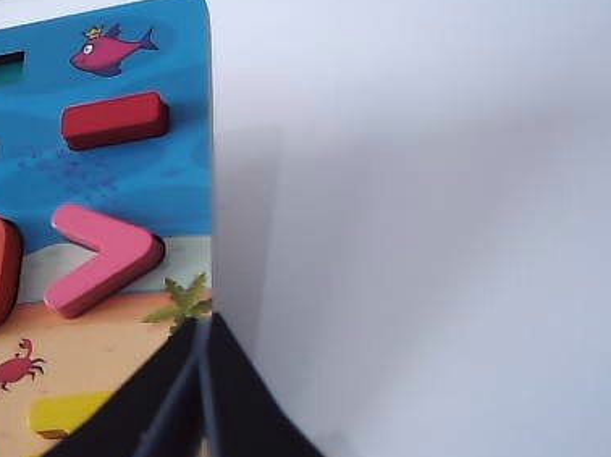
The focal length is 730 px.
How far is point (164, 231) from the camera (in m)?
0.209
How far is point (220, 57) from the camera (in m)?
0.381
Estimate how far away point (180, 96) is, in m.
0.232
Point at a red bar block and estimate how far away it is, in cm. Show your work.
Pixel: (134, 117)
Edges: (61, 130), (167, 110)
Size in pixels = sqrt((167 - 61)^2 + (130 - 110)^2) = 108 px
Real size: about 3.4 cm
Distance from the camera = focal length * real size / size in pixels = 730 * 3.4 / 108 = 23.0 cm
